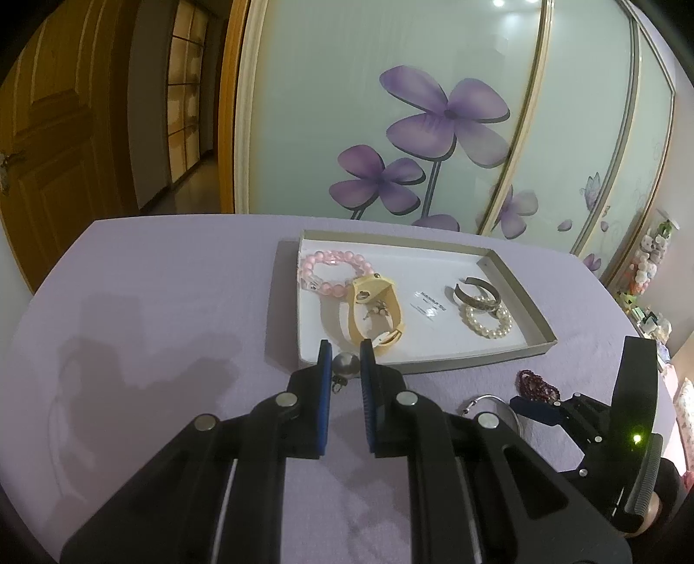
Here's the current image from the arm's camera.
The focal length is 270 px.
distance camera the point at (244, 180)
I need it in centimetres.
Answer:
Seen from the camera, the point at (244, 180) lies at a depth of 64.2 cm.
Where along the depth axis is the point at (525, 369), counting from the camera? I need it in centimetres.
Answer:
The point at (525, 369) has a depth from the camera of 23.5 cm.
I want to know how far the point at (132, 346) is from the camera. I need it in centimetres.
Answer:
From the viewpoint of this photo, the point at (132, 346) is 18.5 cm away.
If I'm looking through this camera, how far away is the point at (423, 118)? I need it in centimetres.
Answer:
The distance from the camera to the point at (423, 118) comes out to 60.1 cm.
